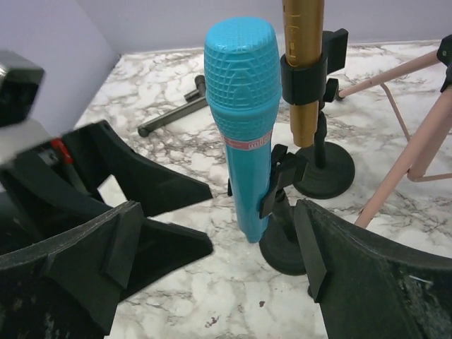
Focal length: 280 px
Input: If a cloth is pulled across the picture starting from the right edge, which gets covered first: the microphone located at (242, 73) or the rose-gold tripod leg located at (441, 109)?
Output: The rose-gold tripod leg
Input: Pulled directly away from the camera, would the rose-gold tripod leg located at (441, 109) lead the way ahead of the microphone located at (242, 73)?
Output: Yes
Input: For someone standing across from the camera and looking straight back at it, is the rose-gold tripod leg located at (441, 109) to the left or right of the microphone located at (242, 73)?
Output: Left
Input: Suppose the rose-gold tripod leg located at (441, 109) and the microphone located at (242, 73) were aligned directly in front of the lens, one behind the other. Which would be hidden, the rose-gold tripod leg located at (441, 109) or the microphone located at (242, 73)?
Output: The rose-gold tripod leg
